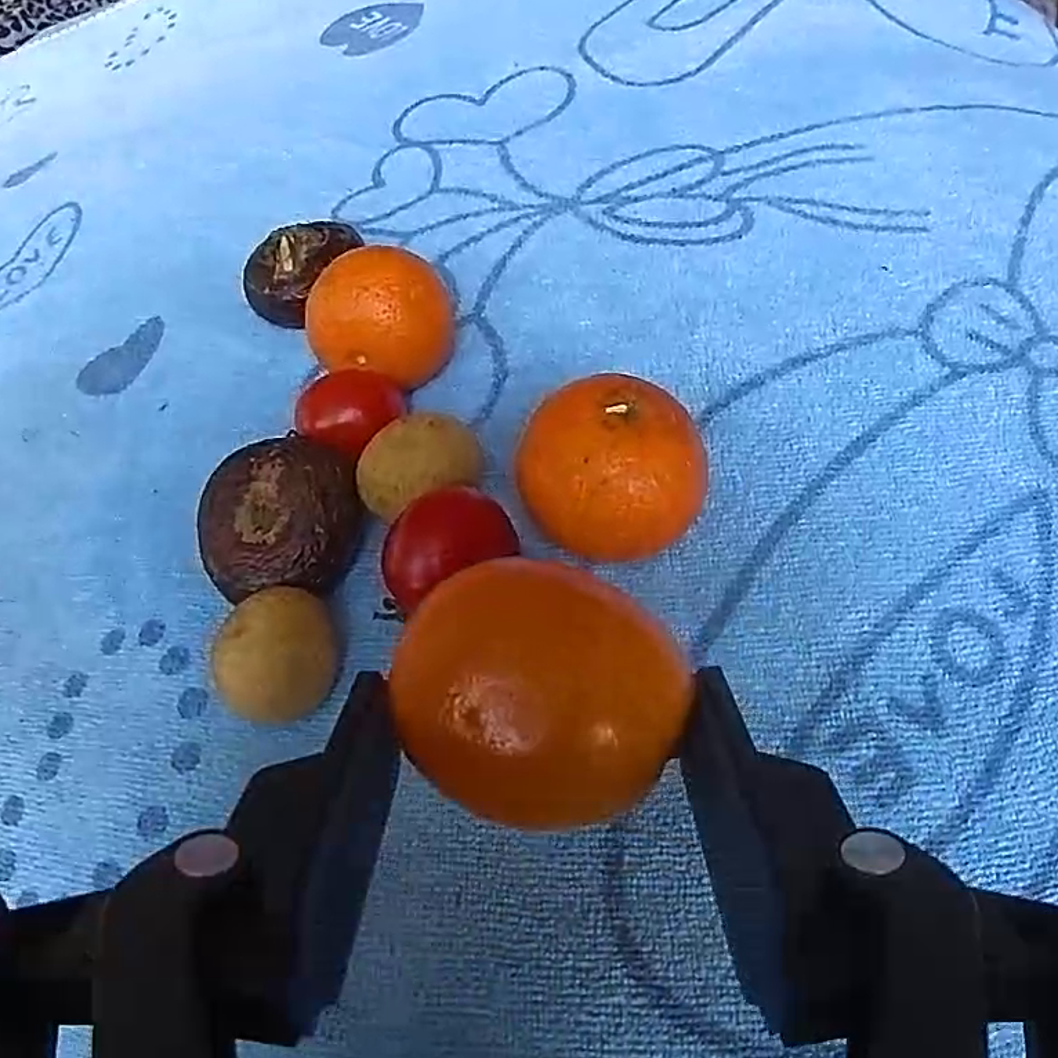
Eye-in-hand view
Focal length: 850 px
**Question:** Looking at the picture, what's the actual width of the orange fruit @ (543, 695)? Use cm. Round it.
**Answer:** 4

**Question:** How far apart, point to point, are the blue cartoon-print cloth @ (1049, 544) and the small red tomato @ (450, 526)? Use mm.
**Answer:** 127

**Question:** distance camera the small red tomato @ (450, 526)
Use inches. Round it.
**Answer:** 6

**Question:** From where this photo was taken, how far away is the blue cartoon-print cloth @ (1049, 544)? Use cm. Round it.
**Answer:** 16

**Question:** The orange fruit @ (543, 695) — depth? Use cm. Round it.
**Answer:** 10

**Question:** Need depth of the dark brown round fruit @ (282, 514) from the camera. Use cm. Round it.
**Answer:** 18

